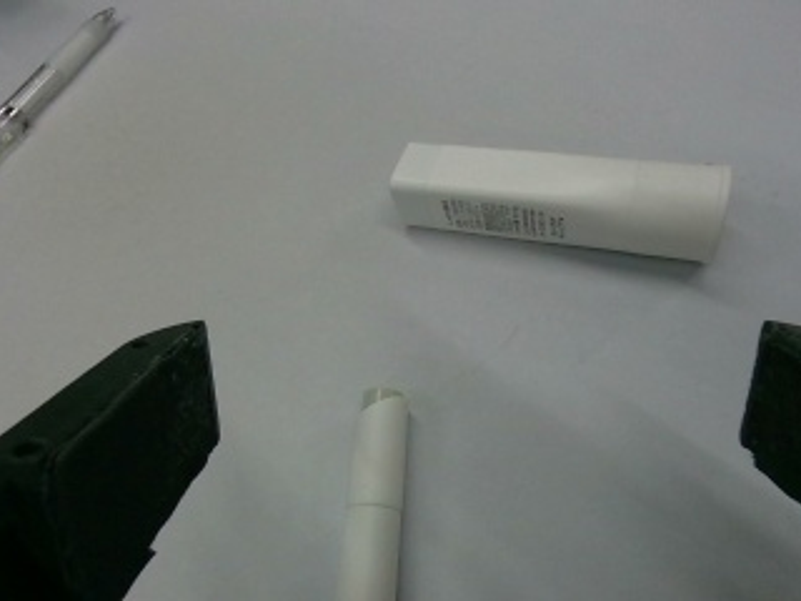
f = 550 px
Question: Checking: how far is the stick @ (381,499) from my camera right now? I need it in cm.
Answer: 12.1 cm.

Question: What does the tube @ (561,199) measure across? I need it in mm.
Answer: 24 mm.

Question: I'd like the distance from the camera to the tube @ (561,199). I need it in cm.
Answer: 14.0 cm.

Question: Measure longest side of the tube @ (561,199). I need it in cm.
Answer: 8.7 cm.

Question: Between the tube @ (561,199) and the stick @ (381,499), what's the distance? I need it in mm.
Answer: 86 mm.

